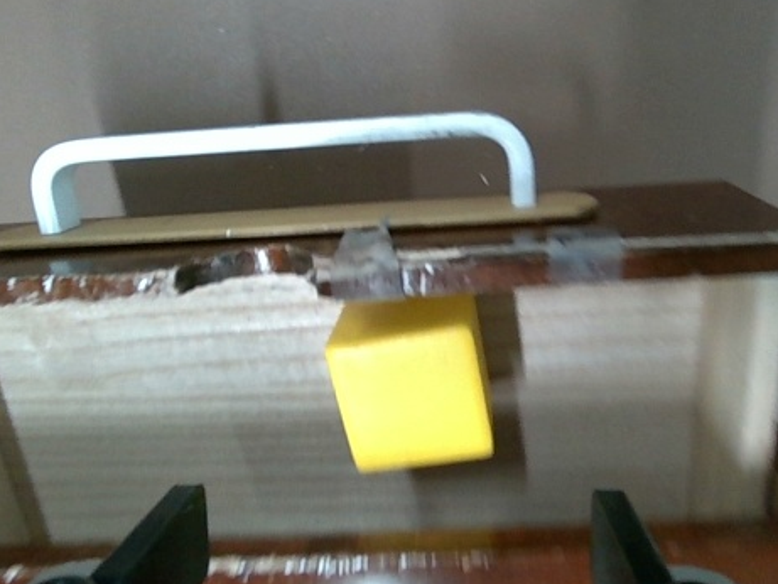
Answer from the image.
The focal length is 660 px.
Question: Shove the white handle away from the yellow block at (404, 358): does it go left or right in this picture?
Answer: left

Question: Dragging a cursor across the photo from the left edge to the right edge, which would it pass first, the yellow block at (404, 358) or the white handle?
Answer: the white handle

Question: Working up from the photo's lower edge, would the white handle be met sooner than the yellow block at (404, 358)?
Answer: no

